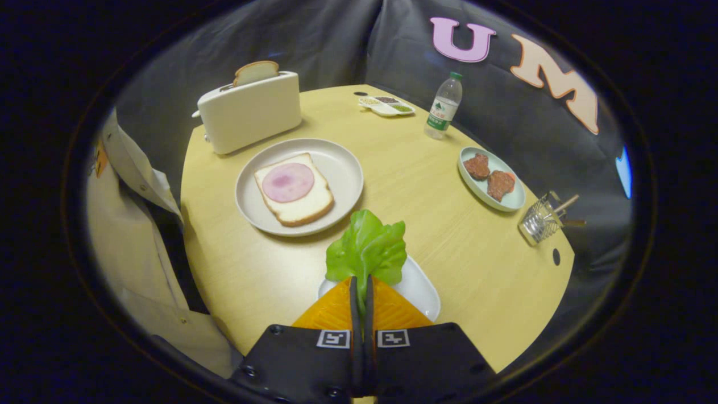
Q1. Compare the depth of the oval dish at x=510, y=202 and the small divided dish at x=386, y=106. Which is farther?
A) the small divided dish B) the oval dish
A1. A)

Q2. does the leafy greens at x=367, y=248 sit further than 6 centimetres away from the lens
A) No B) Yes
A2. B)

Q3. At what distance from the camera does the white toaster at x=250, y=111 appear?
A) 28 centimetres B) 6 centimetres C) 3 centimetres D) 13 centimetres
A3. A)

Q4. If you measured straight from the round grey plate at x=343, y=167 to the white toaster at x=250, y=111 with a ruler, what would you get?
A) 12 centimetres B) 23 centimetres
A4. B)

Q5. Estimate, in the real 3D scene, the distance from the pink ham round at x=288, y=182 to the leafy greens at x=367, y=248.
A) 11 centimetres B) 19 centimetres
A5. B)

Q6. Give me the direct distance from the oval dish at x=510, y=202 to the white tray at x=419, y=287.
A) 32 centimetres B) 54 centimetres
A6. A)

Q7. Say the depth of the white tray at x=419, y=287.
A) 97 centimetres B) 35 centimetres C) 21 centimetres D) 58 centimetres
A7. C)

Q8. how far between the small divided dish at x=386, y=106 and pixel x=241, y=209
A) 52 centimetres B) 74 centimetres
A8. A)

